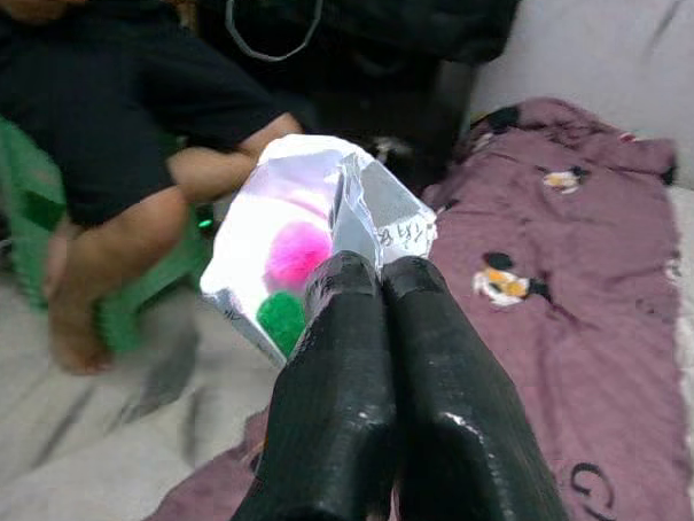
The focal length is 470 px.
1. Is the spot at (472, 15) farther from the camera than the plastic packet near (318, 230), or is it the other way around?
spot at (472, 15)
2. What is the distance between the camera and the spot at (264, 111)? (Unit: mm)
883
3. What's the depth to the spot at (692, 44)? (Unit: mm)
1039
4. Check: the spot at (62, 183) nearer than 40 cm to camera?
no
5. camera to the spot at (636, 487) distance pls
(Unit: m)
0.448
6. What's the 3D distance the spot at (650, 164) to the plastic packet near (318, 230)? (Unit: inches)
46.9
